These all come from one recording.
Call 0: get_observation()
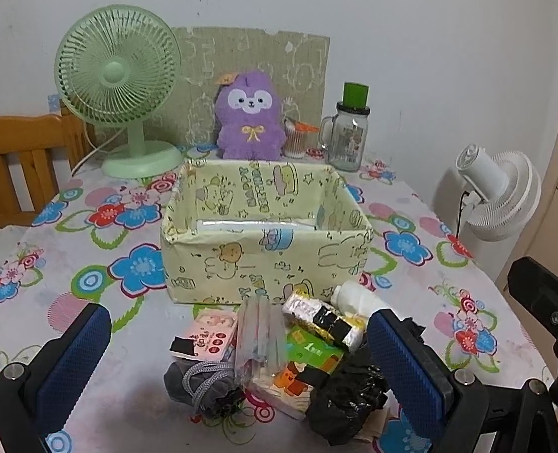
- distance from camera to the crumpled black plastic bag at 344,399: 8 inches
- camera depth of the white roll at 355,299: 10 inches
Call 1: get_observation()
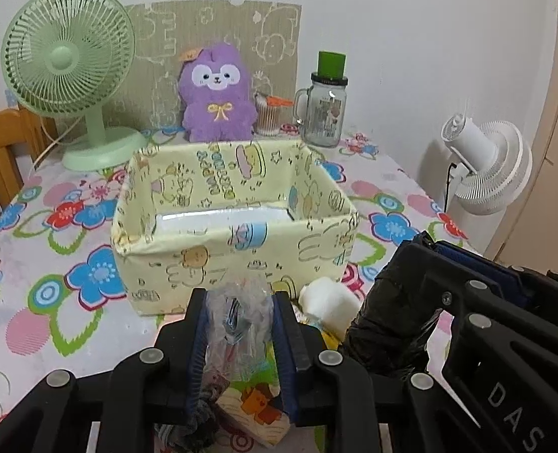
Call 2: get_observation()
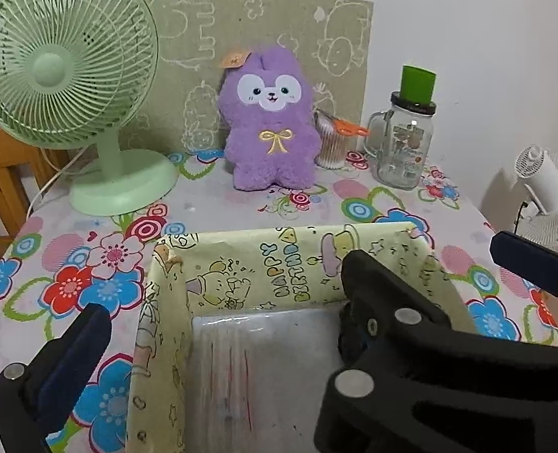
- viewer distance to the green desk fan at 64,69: 8 inches
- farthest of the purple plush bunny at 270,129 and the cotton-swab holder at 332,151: the cotton-swab holder
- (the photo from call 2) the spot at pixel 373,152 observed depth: 19 inches
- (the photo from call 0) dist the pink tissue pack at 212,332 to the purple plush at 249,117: 18 inches
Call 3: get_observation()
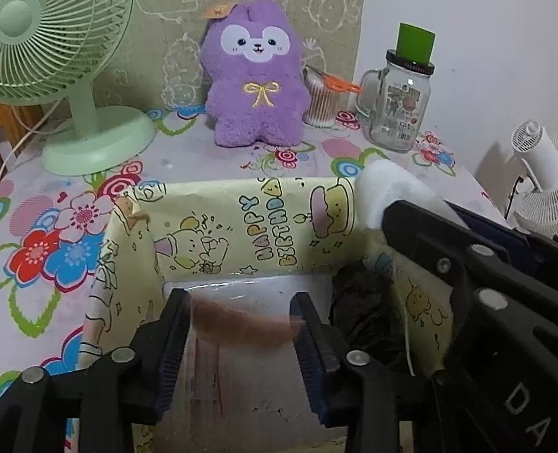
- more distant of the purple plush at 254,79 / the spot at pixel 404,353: the purple plush at 254,79
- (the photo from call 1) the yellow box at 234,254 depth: 9 inches
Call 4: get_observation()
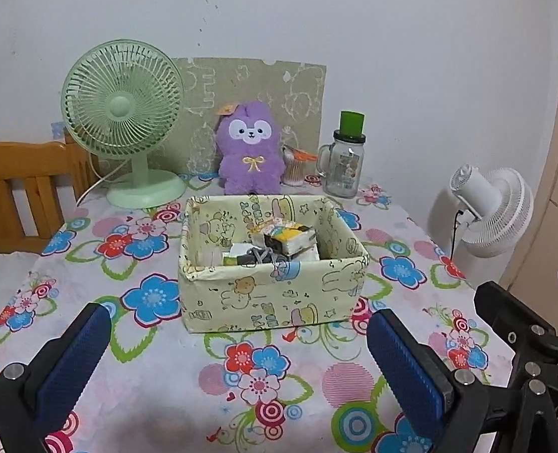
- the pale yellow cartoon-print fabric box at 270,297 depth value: 12 inches
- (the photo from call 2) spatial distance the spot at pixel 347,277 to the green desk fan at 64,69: 12 inches
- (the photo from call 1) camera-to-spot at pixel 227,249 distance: 9 inches
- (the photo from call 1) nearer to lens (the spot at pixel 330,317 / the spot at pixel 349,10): the spot at pixel 330,317
